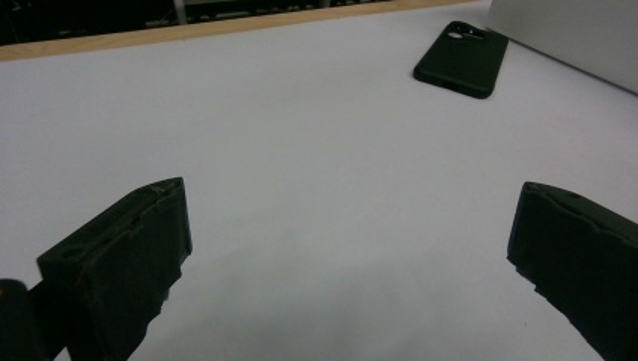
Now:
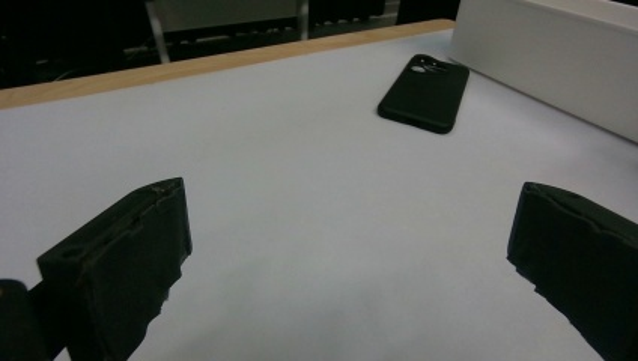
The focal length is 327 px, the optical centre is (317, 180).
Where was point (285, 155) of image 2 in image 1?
[319, 111]
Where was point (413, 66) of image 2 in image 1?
[449, 32]
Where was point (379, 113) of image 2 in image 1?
[415, 76]
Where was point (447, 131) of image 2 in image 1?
[486, 96]
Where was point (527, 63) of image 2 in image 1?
[574, 30]
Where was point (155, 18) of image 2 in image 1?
out of view
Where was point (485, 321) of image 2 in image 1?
hidden
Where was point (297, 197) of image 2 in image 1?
[333, 150]
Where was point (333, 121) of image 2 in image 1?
[367, 81]
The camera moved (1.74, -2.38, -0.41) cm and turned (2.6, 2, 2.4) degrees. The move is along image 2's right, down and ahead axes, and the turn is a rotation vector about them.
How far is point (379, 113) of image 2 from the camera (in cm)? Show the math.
In image 1: (415, 76)
Lens distortion: small
Without the rotation = (415, 76) rotated by (-2.6, -2, -2.4) degrees = (397, 89)
Parallax in y = 89 − 113 = -24 px
Pixels from centre = 89 − 180 = -91 px
Depth = (focal length × move down − pixels from centre × move ahead) ÷ parallax = (327 × (-2.38) − (-91) × (-0.41)) ÷ (-24) = (-778.26 − 37.31) ÷ (-24) = -815.57 ÷ (-24) = 34.0 cm
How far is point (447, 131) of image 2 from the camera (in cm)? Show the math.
In image 1: (486, 96)
Lens distortion: small
Without the rotation = (486, 96) rotated by (-2.6, -2, -2.4) degrees = (467, 106)
Parallax in y = 106 − 131 = -25 px
Pixels from centre = 106 − 180 = -74 px
Depth = (focal length × move down − pixels from centre × move ahead) ÷ parallax = (327 × (-2.38) − (-74) × (-0.41)) ÷ (-25) = (-778.26 − 30.34) ÷ (-25) = -808.6 ÷ (-25) = 32.3 cm
